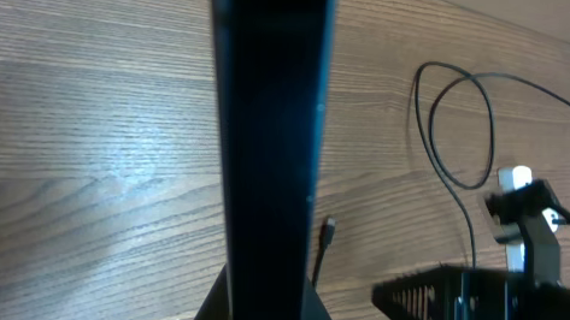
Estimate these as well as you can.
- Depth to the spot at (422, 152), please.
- Roughly 53.8 centimeters
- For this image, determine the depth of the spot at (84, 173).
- Roughly 30.7 centimeters
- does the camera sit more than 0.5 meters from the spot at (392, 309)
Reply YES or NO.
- NO
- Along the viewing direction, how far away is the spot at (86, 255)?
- Roughly 30.4 centimeters
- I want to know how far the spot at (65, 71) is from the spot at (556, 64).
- Roughly 86.4 centimeters
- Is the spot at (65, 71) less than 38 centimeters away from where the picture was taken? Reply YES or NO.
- YES
